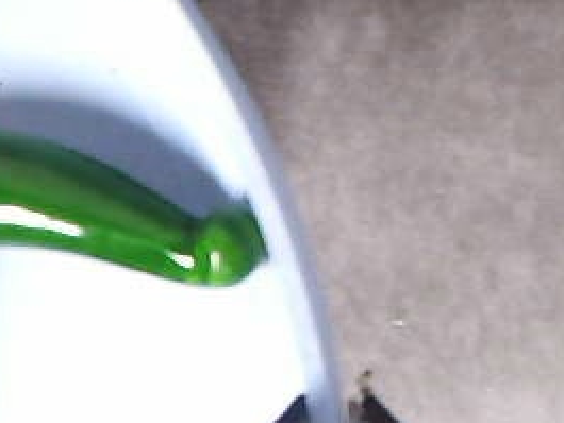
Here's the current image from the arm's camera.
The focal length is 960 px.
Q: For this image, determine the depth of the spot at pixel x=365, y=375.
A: Close to 25cm.
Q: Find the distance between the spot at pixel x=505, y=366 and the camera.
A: Looks like 23cm.
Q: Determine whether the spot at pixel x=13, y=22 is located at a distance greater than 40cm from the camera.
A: nope
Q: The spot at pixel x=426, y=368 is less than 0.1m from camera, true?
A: nope
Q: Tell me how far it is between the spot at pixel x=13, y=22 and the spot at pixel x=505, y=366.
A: Estimated: 14cm.
